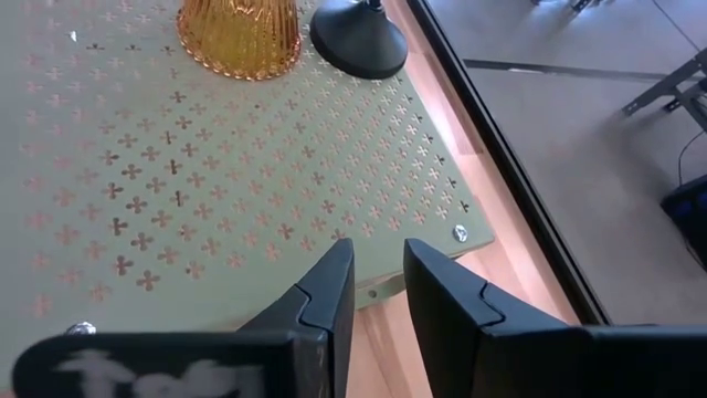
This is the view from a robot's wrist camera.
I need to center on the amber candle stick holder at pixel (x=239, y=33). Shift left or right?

left

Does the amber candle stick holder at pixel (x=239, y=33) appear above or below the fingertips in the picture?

above

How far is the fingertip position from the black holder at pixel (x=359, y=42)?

around 16.4cm

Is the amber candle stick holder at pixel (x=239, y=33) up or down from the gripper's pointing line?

up

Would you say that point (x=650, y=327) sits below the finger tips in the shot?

yes

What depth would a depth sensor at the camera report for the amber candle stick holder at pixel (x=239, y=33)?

around 18.4cm

